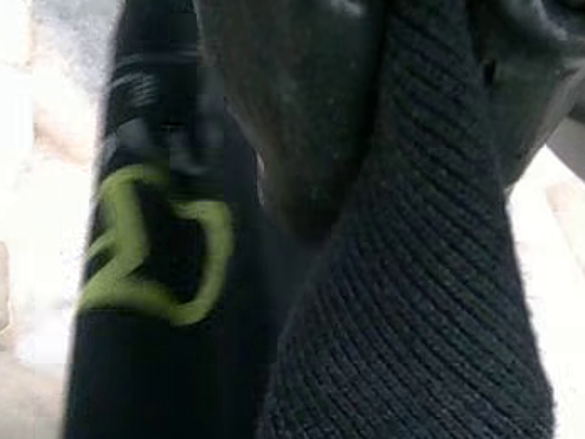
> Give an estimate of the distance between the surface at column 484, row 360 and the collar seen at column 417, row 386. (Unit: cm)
0.6 cm.
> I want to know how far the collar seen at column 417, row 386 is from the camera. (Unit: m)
0.056 m.
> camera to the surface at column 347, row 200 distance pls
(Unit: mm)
65 mm.
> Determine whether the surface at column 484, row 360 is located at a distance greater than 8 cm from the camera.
No.
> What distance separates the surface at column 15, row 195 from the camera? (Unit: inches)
35.5 in.
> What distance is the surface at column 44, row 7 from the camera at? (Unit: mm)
784 mm.
